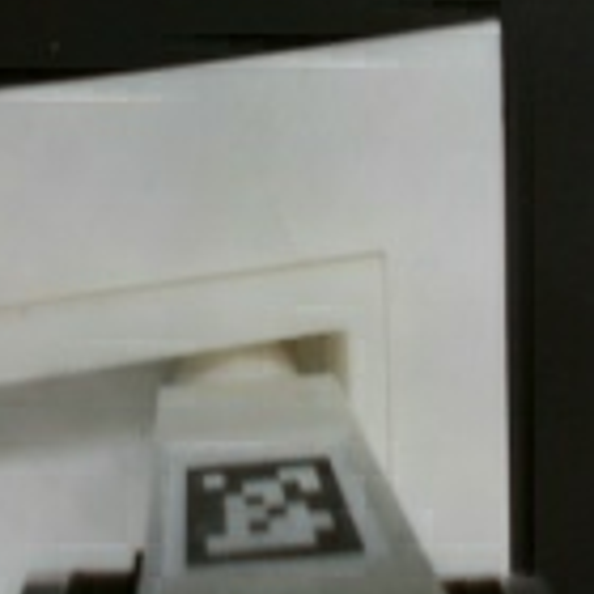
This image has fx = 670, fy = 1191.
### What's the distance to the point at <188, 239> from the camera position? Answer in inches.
That's 4.4in.

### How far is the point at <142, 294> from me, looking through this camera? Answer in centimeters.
About 11.2cm from the camera.

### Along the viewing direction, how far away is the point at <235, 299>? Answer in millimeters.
It's roughly 114mm from the lens.

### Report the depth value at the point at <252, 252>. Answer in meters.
It's roughly 0.113m from the lens.

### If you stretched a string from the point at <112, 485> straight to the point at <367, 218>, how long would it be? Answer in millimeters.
66mm

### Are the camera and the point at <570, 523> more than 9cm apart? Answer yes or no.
Yes.

